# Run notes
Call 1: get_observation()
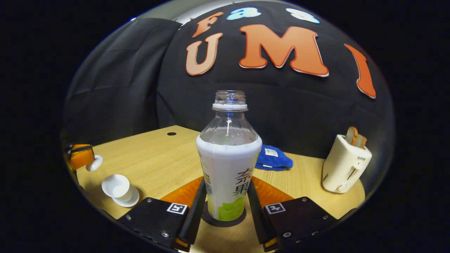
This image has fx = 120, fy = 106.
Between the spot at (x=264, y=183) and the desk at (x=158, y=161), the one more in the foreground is the spot at (x=264, y=183).
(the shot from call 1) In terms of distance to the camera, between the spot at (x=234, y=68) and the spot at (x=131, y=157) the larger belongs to the spot at (x=234, y=68).
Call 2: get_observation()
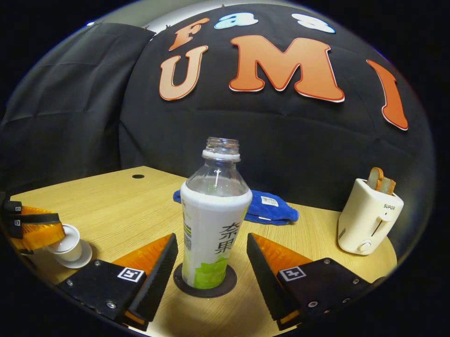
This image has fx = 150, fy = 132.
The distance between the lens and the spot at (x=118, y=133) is 71 cm.
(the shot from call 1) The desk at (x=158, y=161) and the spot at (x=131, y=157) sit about 12 cm from each other.
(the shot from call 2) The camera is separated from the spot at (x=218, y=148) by 10 cm.
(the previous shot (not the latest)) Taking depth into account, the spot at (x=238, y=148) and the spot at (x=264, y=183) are 8 cm apart.
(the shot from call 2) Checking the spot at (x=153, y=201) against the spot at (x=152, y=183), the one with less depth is the spot at (x=153, y=201).
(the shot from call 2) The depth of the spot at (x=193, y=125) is 47 cm.
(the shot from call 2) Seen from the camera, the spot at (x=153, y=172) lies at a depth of 56 cm.
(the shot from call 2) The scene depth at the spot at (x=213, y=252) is 10 cm.
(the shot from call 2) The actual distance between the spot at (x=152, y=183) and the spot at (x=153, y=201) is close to 13 cm.
